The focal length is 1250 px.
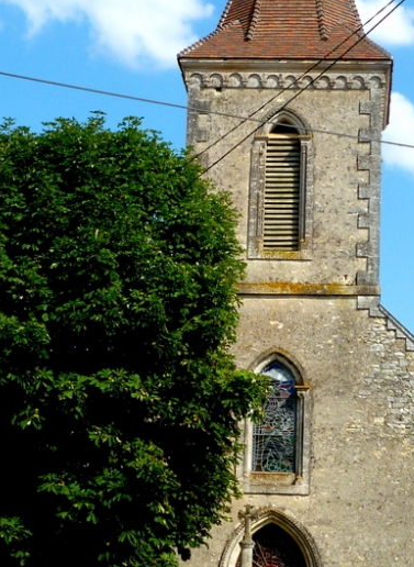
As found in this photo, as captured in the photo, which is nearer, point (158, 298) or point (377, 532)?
point (158, 298)

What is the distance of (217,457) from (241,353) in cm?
494

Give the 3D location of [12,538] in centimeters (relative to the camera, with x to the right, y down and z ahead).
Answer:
(-300, 395, 1939)

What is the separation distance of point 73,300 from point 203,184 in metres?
4.98

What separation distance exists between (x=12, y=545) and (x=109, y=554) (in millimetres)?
1546

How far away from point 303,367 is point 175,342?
599 cm

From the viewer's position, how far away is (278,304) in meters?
27.2

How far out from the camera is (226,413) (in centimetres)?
2246

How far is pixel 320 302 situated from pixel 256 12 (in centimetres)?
738

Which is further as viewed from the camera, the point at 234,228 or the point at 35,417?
the point at 234,228

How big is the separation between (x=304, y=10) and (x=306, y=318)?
7.66 meters

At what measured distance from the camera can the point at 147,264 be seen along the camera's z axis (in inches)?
846

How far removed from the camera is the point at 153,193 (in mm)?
22944

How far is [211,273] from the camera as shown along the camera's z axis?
22.4m

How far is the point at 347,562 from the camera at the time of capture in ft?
83.9

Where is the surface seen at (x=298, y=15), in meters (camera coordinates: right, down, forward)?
(2.15, -6.31, 29.54)

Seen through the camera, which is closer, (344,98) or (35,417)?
(35,417)

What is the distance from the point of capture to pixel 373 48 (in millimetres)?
28716

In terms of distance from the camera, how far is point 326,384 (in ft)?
87.2

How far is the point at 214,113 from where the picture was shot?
28563mm

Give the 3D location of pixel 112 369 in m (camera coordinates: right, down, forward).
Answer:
(-1.57, 1.44, 20.88)
